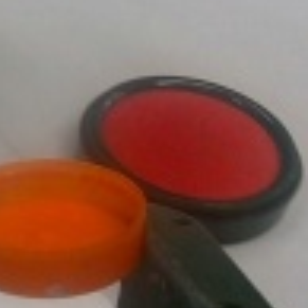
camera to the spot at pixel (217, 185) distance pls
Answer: 21.3 centimetres
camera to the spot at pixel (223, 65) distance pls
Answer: 28.9 centimetres
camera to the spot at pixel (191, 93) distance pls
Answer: 24.8 centimetres
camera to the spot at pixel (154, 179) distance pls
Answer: 20.9 centimetres
